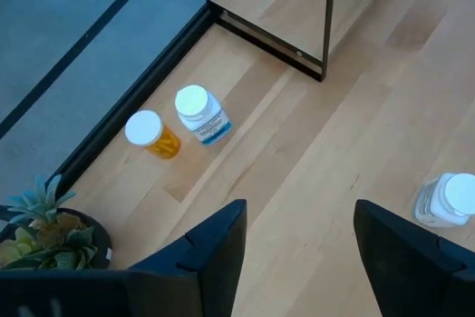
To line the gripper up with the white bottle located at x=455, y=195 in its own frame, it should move 159 mm to the right and 63 mm down.
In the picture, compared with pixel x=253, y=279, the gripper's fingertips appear higher.
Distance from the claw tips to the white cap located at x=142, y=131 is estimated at 296 mm.
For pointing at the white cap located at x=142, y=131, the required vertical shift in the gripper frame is down.
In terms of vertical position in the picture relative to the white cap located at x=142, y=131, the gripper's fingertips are further down.
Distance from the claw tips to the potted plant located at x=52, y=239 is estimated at 299 mm.
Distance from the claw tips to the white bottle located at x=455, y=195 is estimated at 228 mm.
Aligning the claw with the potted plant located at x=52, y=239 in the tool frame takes 233 mm to the left and 112 mm down.
